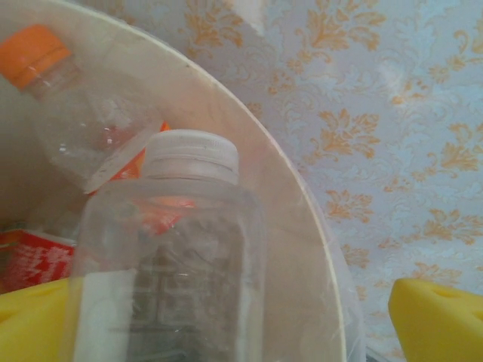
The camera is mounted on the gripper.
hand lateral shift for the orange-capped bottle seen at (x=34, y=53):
Left: 97 millimeters.
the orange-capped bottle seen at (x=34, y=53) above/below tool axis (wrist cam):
Up: 66 millimeters.
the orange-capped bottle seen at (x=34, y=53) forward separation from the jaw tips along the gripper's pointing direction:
78 millimeters.
